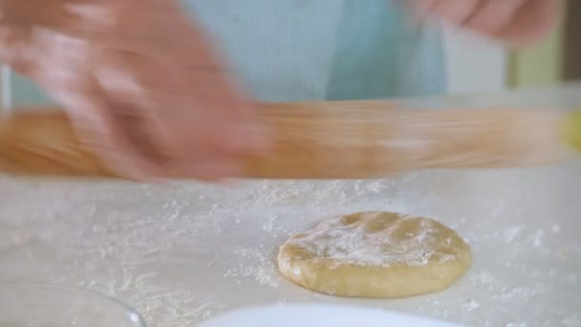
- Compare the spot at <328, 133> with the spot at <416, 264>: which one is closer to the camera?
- Closer: the spot at <328, 133>
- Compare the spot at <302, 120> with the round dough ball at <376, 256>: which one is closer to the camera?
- Closer: the spot at <302, 120>
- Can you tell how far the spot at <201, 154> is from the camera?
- 62.3cm, roughly.
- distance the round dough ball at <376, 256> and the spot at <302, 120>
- They're about 17.9cm apart.
